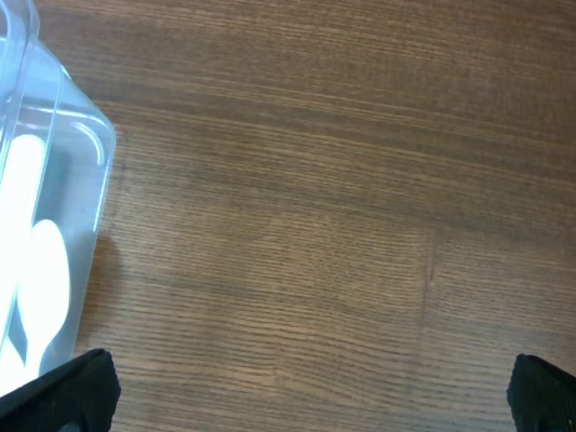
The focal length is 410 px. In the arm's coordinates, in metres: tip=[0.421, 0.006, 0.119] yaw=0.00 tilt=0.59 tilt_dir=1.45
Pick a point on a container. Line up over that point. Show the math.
Container: at (4, 106)
Going straight down, the gripper lands at: (293, 324)
Gap right in the image ≈ -0.099 m
Gap up in the image ≈ 0.077 m
Image right, in the arm's axes = (cos(yaw), sin(yaw)) = (cos(0.00), sin(0.00)) = (1.000, 0.000)
Image up, in the arm's axes = (-sin(yaw), cos(yaw)) = (0.000, 1.000)
Move = gap right * image right + gap up * image up = -0.099 * (1.000, 0.000) + 0.077 * (0.000, 1.000) = (-0.099, 0.077) m
New position = tip + move = (0.421, 0.006) + (-0.099, 0.077) = (0.322, 0.083) m
Length of the move = sqrt((-0.099)^2 + 0.077^2) = 0.125 m
Already lined up (within 0.02 m)? 0.125 >= 0.02, so no
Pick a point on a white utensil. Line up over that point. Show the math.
White utensil: at (45, 279)
Going straight down, the gripper lands at: (293, 324)
Gap right in the image ≈ -0.123 m
Gap up in the image ≈ 0.022 m
Image right, in the arm's axes = (cos(yaw), sin(yaw)) = (cos(0.00), sin(0.00)) = (1.000, 0.000)
Image up, in the arm's axes = (-sin(yaw), cos(yaw)) = (0.000, 1.000)
Move = gap right * image right + gap up * image up = -0.123 * (1.000, 0.000) + 0.022 * (0.000, 1.000) = (-0.123, 0.022) m
New position = tip + move = (0.421, 0.006) + (-0.123, 0.022) = (0.298, 0.028) m
Length of the move = sqrt((-0.123)^2 + 0.022^2) = 0.125 m
Already lined up (within 0.02 m)? 0.125 >= 0.02, so no
